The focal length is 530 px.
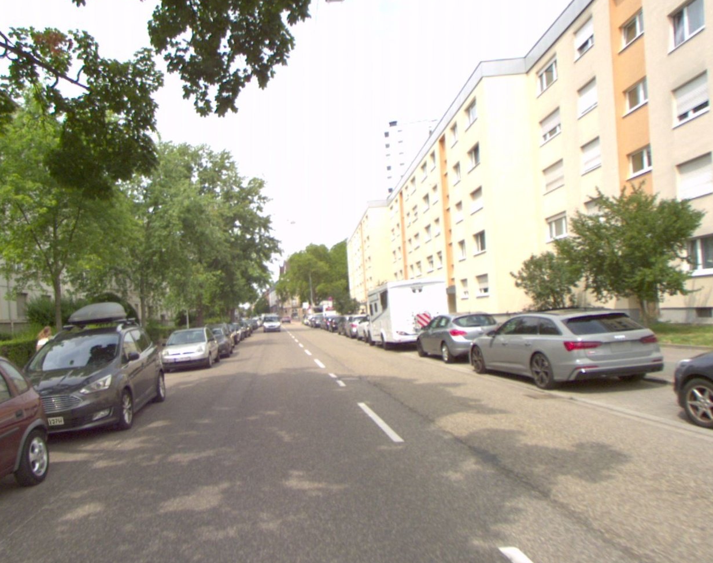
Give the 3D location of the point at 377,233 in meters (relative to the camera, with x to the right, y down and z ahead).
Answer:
(2.07, -6.10, 70.49)

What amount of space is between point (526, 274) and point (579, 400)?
24.1m

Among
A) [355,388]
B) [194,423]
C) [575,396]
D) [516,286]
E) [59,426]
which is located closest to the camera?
[59,426]

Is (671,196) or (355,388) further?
(671,196)

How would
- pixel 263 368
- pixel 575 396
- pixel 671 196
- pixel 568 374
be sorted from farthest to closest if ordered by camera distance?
pixel 671 196 > pixel 263 368 > pixel 575 396 > pixel 568 374

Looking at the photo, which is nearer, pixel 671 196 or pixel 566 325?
pixel 566 325

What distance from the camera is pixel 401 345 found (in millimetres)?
23125

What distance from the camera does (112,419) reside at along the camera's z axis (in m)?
6.97

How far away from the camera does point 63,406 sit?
648cm

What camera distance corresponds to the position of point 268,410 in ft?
30.5

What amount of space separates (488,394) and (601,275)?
10.1 metres

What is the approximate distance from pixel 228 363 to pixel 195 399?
28.4 ft

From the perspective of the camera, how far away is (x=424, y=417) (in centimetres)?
861

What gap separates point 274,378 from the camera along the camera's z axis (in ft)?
45.4

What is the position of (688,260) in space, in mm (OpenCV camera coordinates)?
(9804, -519, 17888)

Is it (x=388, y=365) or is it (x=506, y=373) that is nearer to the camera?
(x=506, y=373)

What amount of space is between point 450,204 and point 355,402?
35.7 meters

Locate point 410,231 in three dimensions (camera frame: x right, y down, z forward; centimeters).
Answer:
(511, -510, 5750)

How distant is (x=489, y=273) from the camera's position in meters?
34.3

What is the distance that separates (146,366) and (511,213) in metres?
27.9

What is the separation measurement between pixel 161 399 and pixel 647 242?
15.2 m

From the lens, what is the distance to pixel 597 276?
18.8 m

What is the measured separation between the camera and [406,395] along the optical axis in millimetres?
10914
